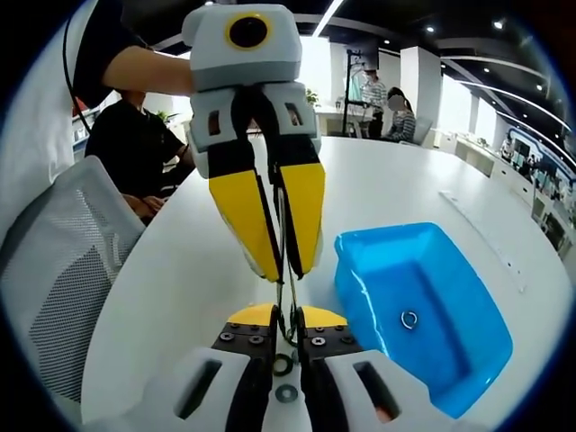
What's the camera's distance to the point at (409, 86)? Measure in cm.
265.0 cm
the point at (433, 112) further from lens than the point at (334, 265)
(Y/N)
Y
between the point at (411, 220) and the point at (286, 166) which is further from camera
the point at (411, 220)
